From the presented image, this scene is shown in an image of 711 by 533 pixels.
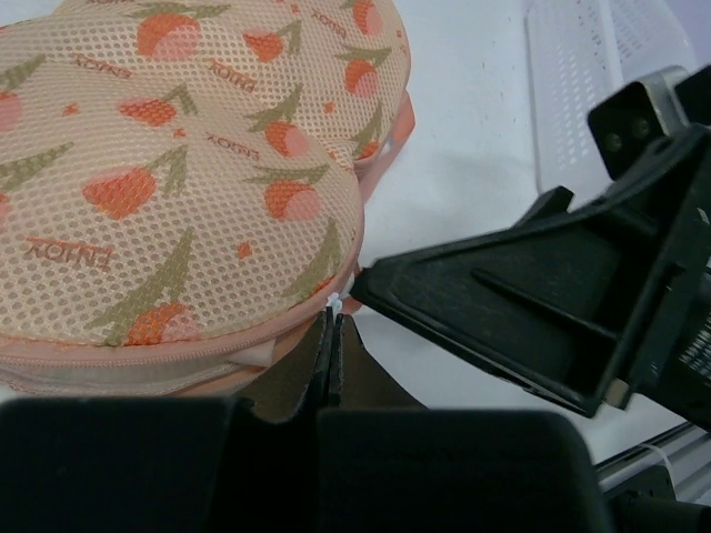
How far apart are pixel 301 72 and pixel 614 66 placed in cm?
31.4

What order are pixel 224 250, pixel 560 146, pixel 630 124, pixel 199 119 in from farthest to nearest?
pixel 560 146 > pixel 630 124 > pixel 199 119 > pixel 224 250

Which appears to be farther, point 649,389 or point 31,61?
point 31,61

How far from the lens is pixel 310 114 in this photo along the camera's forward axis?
0.670 ft

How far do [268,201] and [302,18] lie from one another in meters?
0.111

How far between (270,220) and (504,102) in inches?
15.11

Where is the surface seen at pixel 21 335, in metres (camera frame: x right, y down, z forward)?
(-0.095, 0.019, 0.122)

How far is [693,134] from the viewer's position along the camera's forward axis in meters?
0.140

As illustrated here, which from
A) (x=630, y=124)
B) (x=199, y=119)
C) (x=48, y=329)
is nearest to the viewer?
(x=48, y=329)

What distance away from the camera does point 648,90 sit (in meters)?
0.191

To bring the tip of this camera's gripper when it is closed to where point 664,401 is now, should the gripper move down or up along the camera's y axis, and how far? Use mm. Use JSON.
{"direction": "down", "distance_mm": 35}

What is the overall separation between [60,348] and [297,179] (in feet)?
0.321

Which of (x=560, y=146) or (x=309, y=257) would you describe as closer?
(x=309, y=257)

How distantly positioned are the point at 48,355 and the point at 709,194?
207mm

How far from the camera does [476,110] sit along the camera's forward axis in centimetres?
41.7

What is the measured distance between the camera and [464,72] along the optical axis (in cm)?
42.3

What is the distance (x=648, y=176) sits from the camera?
0.139 meters

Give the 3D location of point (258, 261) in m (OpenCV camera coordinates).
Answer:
(-0.033, -0.003, 0.152)

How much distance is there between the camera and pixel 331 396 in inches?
3.08

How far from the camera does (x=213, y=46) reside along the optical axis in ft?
0.617

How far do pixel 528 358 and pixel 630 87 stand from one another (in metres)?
0.146

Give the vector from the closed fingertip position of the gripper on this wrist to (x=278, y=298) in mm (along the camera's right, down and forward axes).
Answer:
(-20, -8, 1)

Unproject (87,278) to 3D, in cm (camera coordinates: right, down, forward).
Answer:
(-8.1, 0.3, 13.1)

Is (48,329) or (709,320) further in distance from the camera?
(709,320)

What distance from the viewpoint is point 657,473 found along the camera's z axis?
1.406 ft

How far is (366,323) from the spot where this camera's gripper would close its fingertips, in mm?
129

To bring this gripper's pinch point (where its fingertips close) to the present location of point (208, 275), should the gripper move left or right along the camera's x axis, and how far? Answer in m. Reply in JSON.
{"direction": "left", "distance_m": 0.042}
